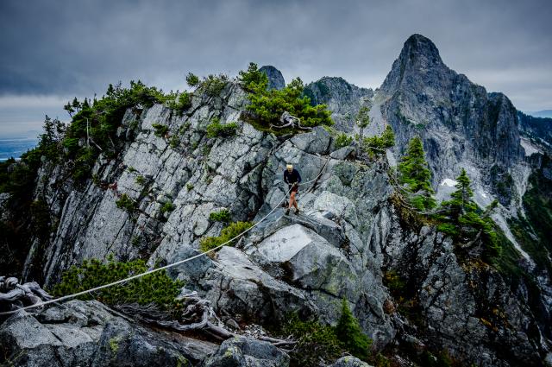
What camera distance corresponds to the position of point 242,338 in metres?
6.86

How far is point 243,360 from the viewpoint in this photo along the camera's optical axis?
18.8ft

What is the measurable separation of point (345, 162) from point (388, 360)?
45.4 feet

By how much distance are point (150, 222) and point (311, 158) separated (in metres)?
16.9

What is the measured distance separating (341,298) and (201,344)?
7.66 meters

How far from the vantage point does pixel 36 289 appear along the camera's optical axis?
20.7 feet

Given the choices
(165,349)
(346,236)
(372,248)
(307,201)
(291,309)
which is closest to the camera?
(165,349)

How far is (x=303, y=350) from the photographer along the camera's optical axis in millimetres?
8352

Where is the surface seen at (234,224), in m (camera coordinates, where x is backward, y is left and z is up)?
(-16.27, 2.39, -2.37)

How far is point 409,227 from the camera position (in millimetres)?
29031

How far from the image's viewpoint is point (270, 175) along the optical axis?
2377 centimetres

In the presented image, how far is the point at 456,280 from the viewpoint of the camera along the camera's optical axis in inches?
1095

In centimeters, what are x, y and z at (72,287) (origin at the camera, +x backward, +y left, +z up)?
(-744, 534, -271)

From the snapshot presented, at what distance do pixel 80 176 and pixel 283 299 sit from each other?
34.8 metres

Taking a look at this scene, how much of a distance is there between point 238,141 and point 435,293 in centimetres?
2435

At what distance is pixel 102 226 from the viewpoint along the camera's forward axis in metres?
30.4

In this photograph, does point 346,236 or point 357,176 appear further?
point 357,176

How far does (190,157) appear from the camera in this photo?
2931 centimetres

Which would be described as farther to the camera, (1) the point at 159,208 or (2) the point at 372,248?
(1) the point at 159,208

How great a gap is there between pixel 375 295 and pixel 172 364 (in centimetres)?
1856

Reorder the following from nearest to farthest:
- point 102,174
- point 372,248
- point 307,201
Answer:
1. point 307,201
2. point 372,248
3. point 102,174

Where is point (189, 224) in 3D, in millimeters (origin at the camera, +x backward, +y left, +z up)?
(-24828, 7575, -3618)

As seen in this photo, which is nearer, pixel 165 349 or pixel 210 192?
pixel 165 349
